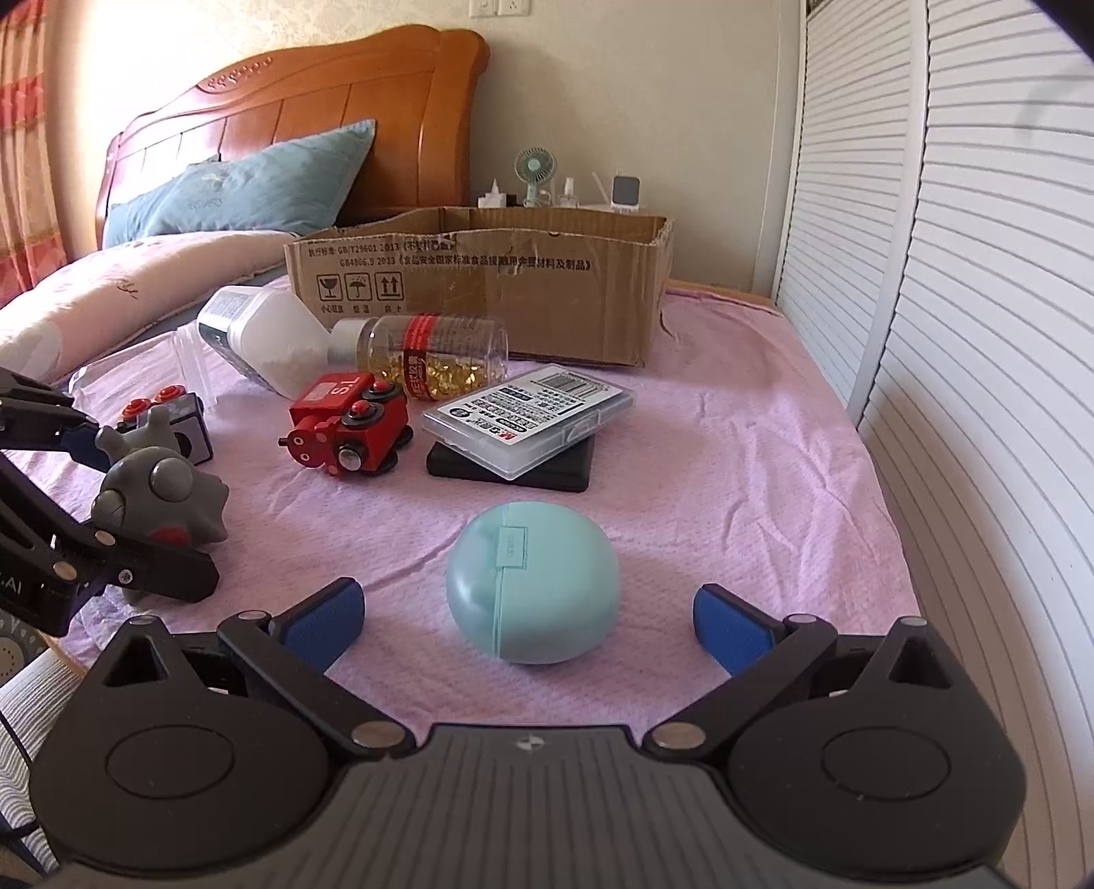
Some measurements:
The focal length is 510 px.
Teleop here, how wide is the teal oval case at pixel column 534, row 589 so I can set the jaws? Roughly is fine.
About 5 cm.

I'm trying to tell which is farther from the camera, the red toy train at pixel column 349, row 428 or the capsule bottle at pixel column 438, row 356.
That would be the capsule bottle.

From the camera's point of view, is the white container at pixel column 267, row 336 or the cardboard box at pixel column 479, row 288 farther away?
The cardboard box, I'd say.

